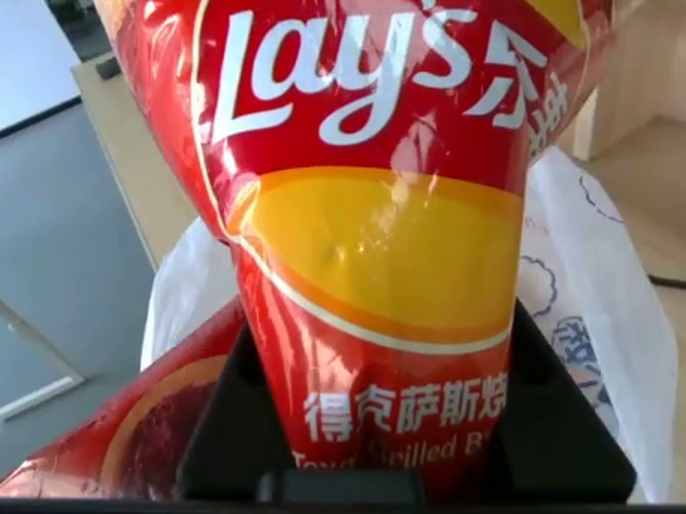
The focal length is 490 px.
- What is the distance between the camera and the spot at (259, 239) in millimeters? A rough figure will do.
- 66 mm
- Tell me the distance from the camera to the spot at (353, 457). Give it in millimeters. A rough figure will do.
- 69 mm
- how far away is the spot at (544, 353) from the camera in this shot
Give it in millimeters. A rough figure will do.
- 88 mm
